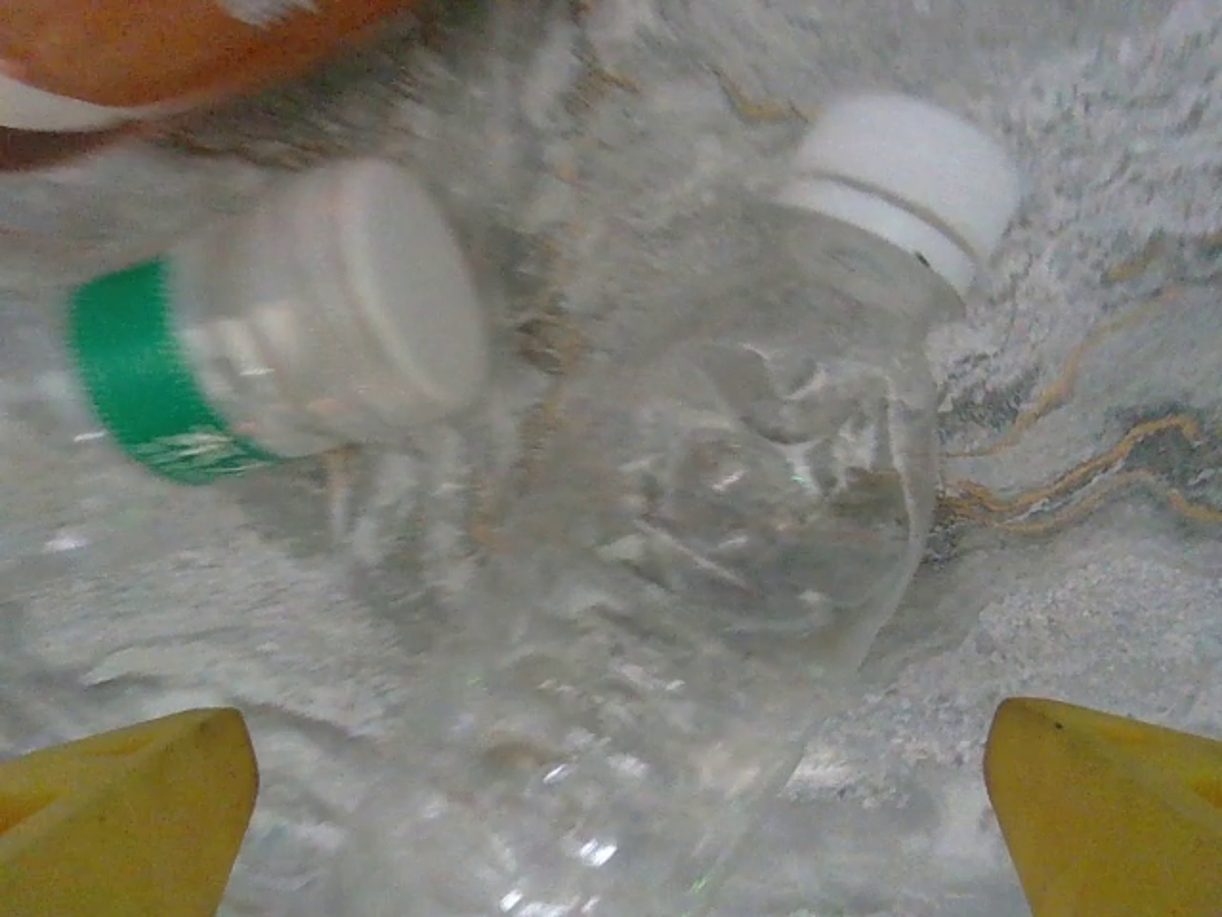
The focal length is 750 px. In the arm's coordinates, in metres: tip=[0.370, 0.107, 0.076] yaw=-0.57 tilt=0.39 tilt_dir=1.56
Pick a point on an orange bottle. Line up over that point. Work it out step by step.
Orange bottle: pixel (90, 67)
Going straight down, the gripper lands at: (677, 610)
Error right in the image ≈ -0.072 m
Error up in the image ≈ 0.089 m
Image right, in the arm's axes = (cos(yaw), sin(yaw)) = (cos(-0.57), sin(-0.57)) = (0.842, -0.540)
Image up, in the arm's axes = (-sin(yaw), cos(yaw)) = (0.540, 0.842)
Move = error right × image right + error up × image up = -0.072 × (0.842, -0.540) + 0.089 × (0.540, 0.842) = (-0.013, 0.114) m
Goal = tip + move = (0.370, 0.107) + (-0.013, 0.114) = (0.357, 0.221) m
Length of the move = √((-0.013)² + 0.114²) = 0.115 m
Lined up before the move (within 0.02 m)? 0.115 ≥ 0.02, so no
